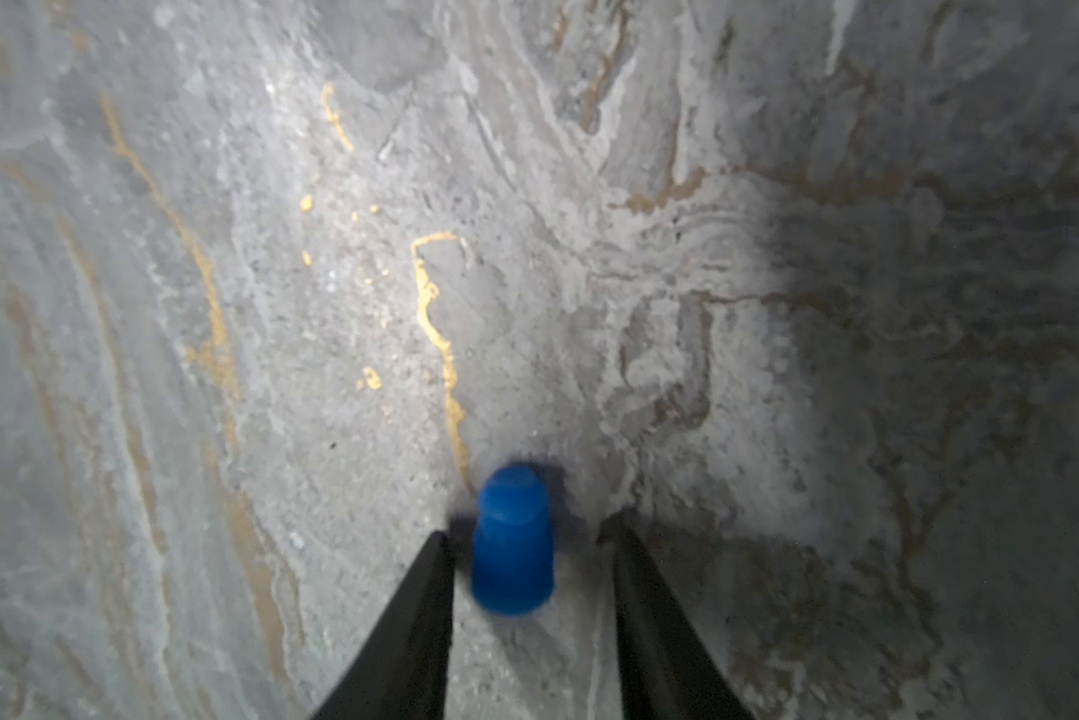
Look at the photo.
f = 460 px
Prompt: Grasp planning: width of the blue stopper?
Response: 0.015 metres

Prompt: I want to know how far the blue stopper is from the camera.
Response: 0.086 metres

